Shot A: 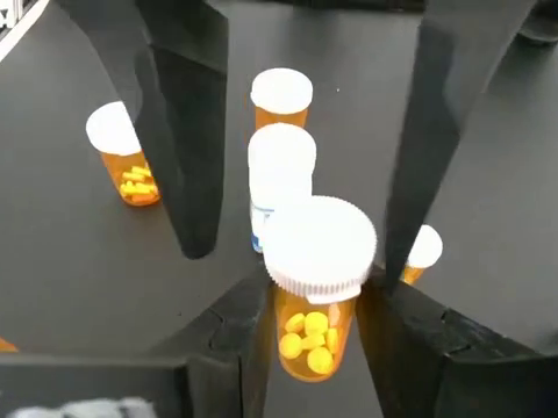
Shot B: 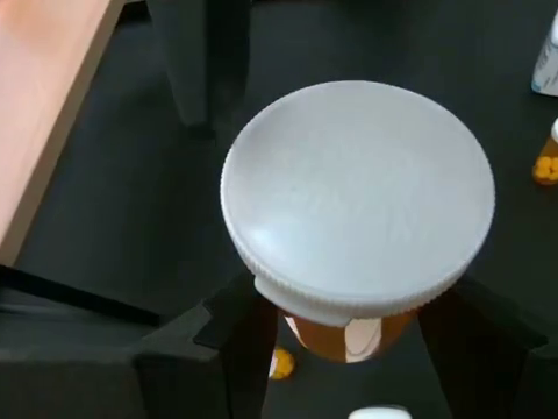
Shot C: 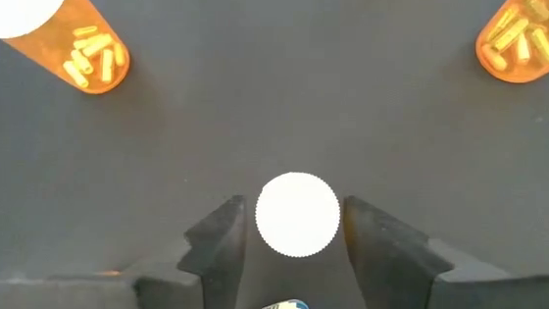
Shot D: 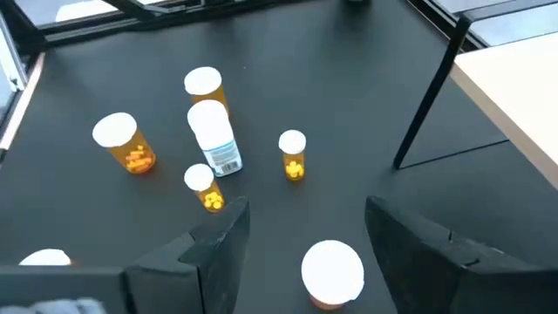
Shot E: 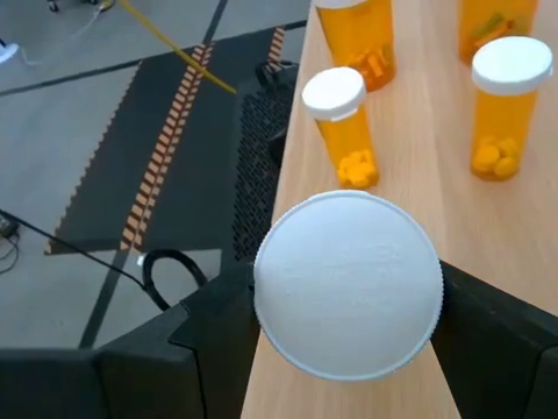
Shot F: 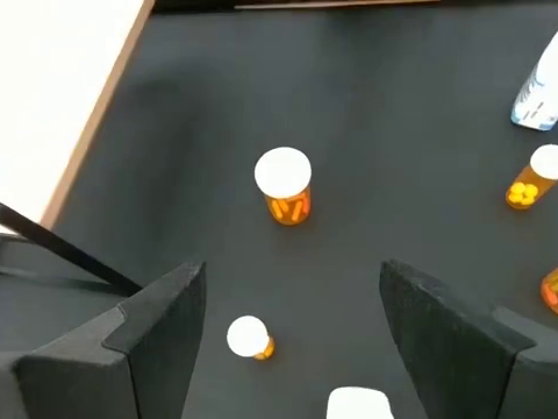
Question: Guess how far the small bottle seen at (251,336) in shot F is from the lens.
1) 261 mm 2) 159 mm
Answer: 1

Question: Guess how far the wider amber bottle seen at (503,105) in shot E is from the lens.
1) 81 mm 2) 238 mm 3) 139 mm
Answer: 3

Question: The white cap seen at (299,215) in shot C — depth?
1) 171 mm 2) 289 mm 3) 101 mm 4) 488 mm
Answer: 3

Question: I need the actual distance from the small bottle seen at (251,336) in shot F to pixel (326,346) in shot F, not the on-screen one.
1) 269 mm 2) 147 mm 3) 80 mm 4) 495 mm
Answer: 3

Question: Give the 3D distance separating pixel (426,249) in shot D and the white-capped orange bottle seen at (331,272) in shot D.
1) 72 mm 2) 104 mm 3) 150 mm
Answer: 3

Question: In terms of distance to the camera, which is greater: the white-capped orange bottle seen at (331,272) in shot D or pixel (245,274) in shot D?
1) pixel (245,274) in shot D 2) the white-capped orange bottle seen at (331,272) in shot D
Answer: 1

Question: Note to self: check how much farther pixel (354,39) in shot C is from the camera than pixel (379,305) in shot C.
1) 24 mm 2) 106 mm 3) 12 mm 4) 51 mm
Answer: 2

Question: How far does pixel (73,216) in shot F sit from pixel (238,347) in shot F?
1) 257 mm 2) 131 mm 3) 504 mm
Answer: 1

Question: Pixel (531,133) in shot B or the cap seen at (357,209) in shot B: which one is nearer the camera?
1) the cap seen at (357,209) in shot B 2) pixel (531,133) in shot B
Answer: 1

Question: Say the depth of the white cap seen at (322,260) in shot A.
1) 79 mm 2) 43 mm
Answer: 1

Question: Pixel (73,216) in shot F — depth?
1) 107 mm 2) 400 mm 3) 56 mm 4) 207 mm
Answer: 2

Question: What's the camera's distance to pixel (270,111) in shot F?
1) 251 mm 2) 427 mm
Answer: 2

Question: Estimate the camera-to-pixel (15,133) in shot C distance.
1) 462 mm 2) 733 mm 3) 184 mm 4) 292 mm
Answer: 3

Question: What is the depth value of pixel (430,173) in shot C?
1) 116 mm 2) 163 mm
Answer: 2

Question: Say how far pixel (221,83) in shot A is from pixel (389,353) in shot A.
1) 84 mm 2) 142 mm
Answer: 1

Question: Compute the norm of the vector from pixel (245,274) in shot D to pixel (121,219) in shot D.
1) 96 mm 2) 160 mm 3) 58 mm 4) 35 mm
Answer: 2

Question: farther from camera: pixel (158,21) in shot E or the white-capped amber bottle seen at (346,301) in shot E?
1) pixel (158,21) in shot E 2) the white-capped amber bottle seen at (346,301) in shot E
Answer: 1

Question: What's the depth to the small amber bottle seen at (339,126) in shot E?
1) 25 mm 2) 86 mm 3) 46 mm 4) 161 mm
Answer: 4

